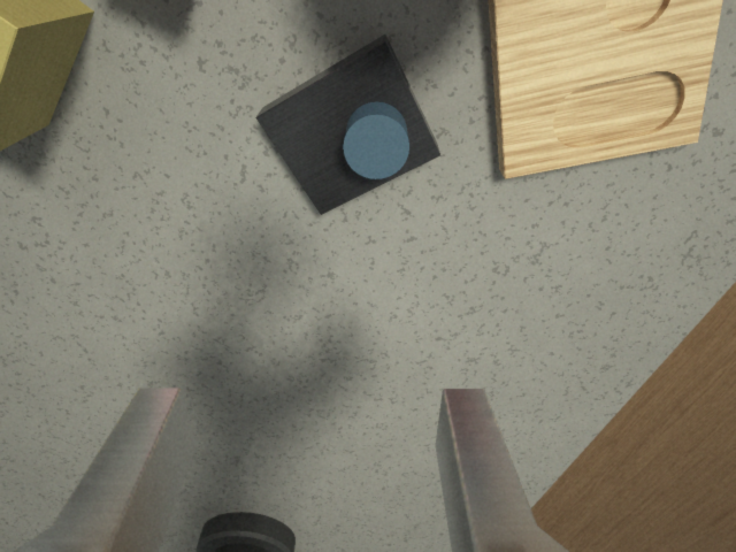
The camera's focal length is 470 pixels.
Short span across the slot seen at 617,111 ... 1.1 in
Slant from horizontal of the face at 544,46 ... 0 deg
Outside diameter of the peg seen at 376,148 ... 1.1 in
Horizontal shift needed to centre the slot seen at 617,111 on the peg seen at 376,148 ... 4.2 in
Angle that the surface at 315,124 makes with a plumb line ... 90 deg
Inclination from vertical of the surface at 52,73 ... 0 deg
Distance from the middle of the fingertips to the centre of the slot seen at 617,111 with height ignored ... 4.8 in
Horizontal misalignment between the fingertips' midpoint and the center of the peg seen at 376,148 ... 0.8 in
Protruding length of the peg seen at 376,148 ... 0.8 in
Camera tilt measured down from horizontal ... 55 deg
